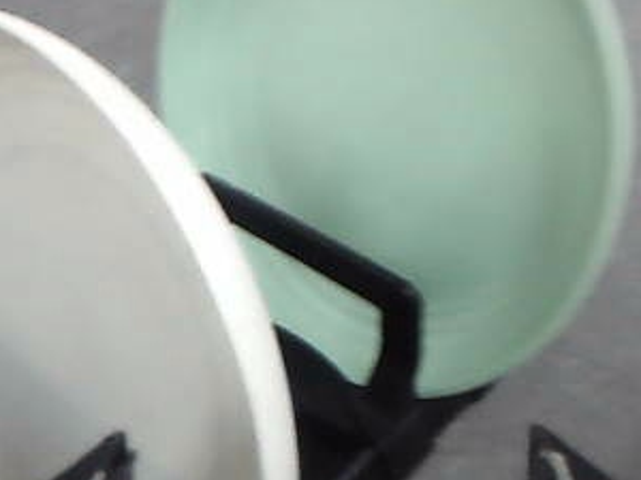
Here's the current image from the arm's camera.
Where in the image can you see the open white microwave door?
I don't see any open white microwave door in this image.
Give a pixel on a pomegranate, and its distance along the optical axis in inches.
There isn't a pomegranate in this view.
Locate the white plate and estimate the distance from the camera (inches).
(28, 338), 11.6 inches
